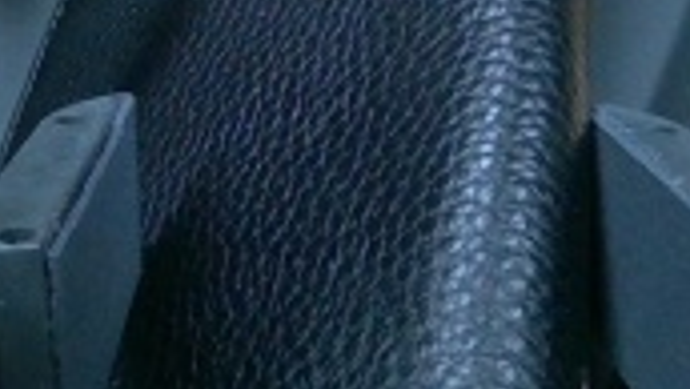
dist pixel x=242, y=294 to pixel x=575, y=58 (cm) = 5
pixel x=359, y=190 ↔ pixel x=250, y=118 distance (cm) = 2
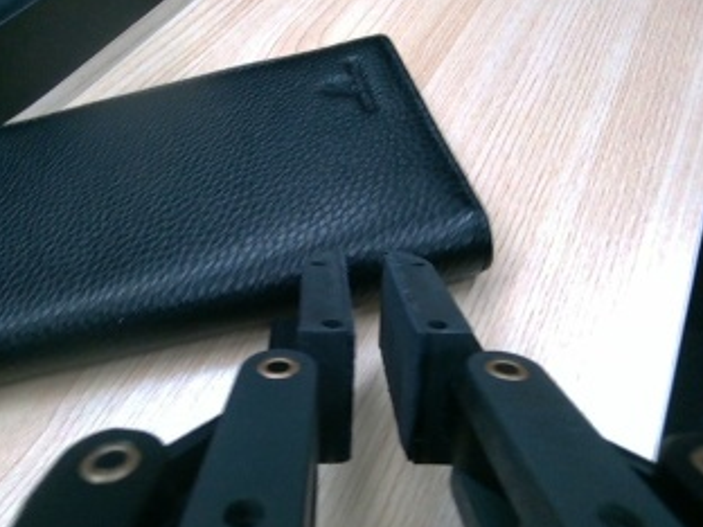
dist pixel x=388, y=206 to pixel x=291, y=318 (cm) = 3
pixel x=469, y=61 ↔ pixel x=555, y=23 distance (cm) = 4
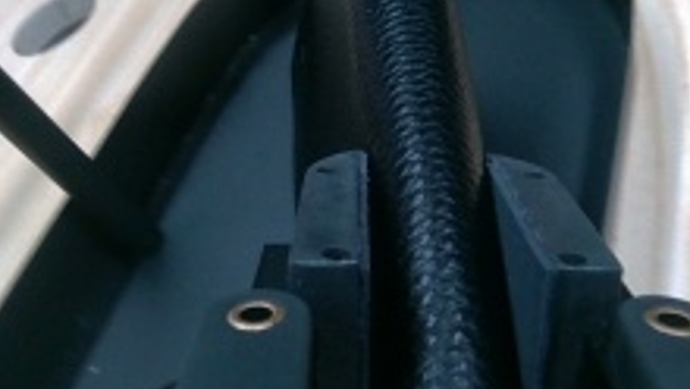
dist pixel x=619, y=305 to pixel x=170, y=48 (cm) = 20
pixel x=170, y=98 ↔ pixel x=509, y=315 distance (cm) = 18
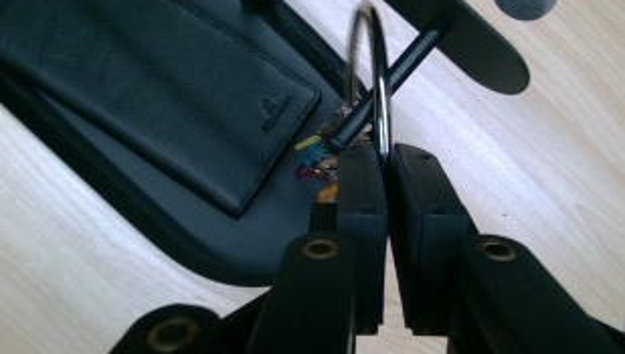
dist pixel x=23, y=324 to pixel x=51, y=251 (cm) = 5
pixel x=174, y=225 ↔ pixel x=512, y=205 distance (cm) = 22
